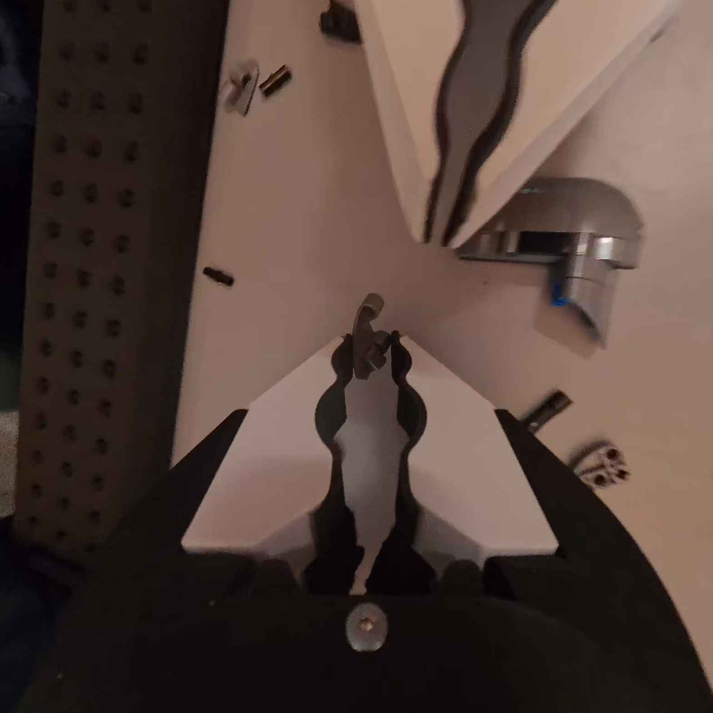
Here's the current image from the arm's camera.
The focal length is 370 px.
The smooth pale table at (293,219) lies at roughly 18.5 centimetres from the camera.
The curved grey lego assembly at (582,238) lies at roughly 13.0 centimetres from the camera.
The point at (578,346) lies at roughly 14.7 centimetres from the camera.
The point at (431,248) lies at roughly 16.5 centimetres from the camera.
